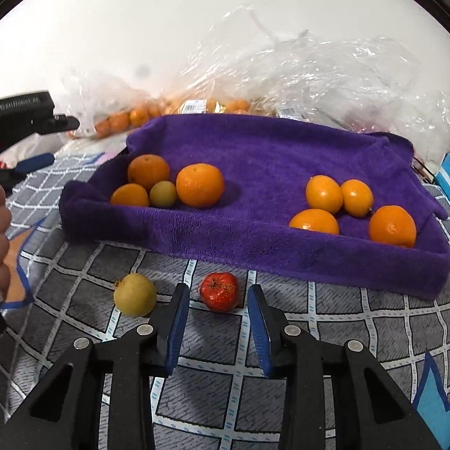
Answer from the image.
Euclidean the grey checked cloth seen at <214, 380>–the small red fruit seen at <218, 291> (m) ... 0.051
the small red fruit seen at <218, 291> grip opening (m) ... 0.023
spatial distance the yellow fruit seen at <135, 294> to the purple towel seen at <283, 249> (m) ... 0.091
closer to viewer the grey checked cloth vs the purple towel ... grey checked cloth
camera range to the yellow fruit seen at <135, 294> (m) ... 0.114
